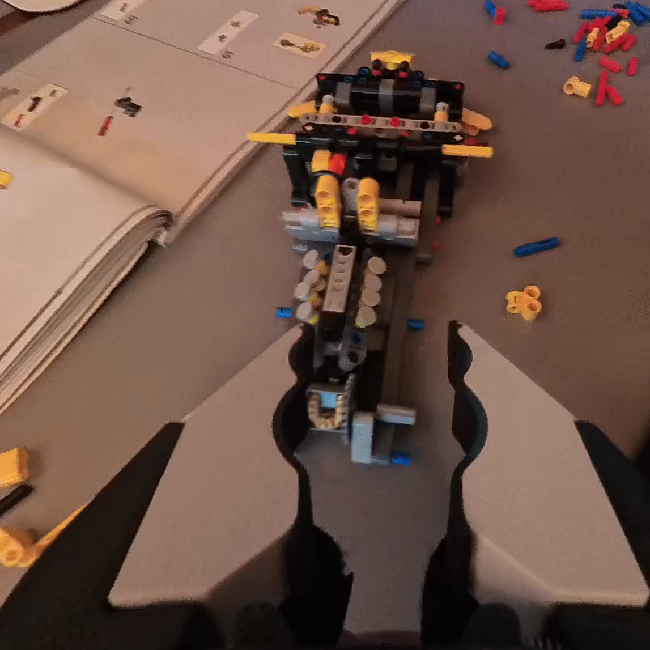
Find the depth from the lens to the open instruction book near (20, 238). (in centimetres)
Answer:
about 25.7 cm
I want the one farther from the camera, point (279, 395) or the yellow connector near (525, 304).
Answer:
the yellow connector near (525, 304)
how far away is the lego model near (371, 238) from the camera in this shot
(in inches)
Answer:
about 8.1 in
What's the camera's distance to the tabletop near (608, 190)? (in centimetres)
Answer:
about 24.8 cm
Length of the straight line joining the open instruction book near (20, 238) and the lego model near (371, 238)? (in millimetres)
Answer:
about 178 mm
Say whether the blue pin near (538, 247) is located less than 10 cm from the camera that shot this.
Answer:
no
